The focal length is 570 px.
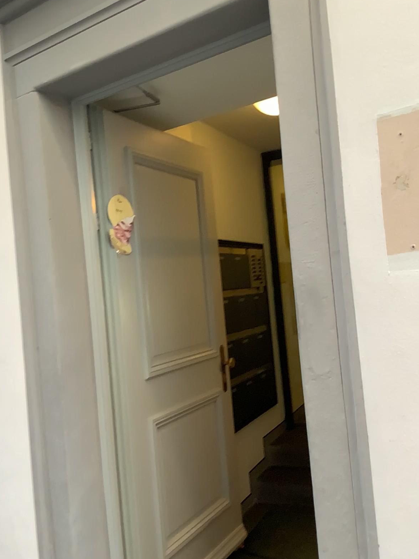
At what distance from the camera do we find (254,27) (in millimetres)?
1856

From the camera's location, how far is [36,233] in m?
2.28

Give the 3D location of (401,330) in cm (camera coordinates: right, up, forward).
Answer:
(47, -12, 141)

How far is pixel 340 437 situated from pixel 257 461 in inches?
109

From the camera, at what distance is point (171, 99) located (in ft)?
8.70

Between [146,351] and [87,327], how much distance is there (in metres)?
0.38

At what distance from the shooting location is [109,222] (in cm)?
248

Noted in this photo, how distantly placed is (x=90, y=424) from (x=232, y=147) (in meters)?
2.66

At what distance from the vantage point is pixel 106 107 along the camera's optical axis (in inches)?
100

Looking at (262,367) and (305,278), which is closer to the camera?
(305,278)

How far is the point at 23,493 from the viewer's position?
2353mm

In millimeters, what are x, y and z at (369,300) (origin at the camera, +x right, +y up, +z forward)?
(409, -54, 1461)

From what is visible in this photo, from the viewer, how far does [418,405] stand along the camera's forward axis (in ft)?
4.56

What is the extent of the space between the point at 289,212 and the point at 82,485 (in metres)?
1.41

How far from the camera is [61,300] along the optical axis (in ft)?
7.43

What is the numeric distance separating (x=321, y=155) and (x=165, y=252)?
144cm

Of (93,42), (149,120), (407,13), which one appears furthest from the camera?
(149,120)

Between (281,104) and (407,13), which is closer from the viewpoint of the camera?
(407,13)

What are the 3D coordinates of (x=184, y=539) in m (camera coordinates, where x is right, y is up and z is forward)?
(-0.12, -1.26, 2.79)

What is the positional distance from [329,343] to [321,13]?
89cm

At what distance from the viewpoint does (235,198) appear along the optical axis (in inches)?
170

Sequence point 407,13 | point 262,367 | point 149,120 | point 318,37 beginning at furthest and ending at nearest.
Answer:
point 262,367 > point 149,120 > point 318,37 > point 407,13
